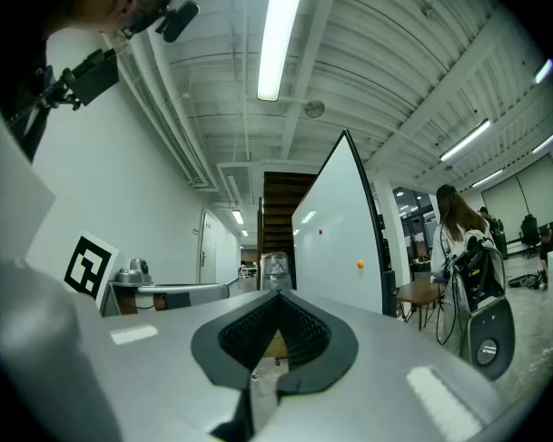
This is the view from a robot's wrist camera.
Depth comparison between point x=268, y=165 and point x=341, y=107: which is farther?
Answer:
point x=268, y=165
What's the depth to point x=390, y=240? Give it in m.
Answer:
approx. 2.03m
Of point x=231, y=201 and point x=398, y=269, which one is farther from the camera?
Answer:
point x=231, y=201
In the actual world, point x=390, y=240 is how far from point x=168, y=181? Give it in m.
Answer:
approx. 3.74m
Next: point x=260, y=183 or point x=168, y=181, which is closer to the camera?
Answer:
point x=168, y=181
